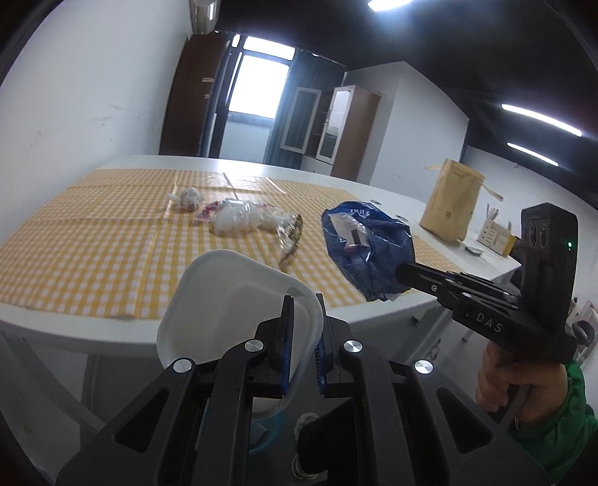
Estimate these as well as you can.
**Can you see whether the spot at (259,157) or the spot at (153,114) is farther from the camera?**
My answer is the spot at (259,157).

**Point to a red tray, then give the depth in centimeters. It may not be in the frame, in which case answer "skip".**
skip

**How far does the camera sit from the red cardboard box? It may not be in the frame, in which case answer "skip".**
skip

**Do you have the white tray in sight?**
yep

